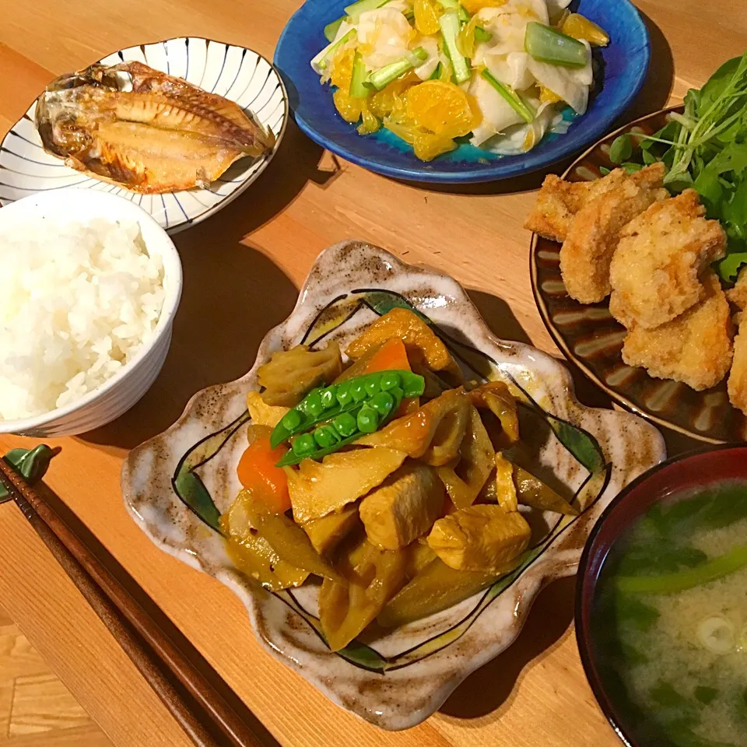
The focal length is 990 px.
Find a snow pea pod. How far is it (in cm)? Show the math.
Pixel: (345, 405)
Edge pixels: (270, 441), (421, 376)
Span in the image = sqrt((421 - 270)**2 + (441 - 376)**2) = 164 px
True span ~ 5.8 cm
Distance from the camera = focal length * true span / span in the image = 990 * 5.8 / 164 = 35.0 cm
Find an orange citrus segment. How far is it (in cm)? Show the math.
Pixel: (442, 108)
Edge pixels: (405, 96), (480, 120)
Span in the image = sqrt((480 - 405)**2 + (120 - 96)**2) = 79 px
True span ~ 3.8 cm
Distance from the camera = focal length * true span / span in the image = 990 * 3.8 / 79 = 47.6 cm
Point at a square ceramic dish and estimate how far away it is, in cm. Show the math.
Pixel: (445, 638)
Edge pixels: (149, 537), (659, 436)
Span in the image = sqrt((659 - 149)**2 + (537 - 436)**2) = 520 px
True span ~ 19.1 cm
Distance from the camera = focal length * true span / span in the image = 990 * 19.1 / 520 = 36.4 cm
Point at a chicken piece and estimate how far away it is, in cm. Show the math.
Pixel: (605, 232)
Edge pixels: (568, 292), (654, 163)
Span in the image = sqrt((654 - 568)**2 + (292 - 163)**2) = 155 px
True span ~ 6.2 cm
Distance from the camera = focal length * true span / span in the image = 990 * 6.2 / 155 = 39.6 cm
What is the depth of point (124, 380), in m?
0.389
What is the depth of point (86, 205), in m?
0.450
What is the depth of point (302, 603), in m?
0.353
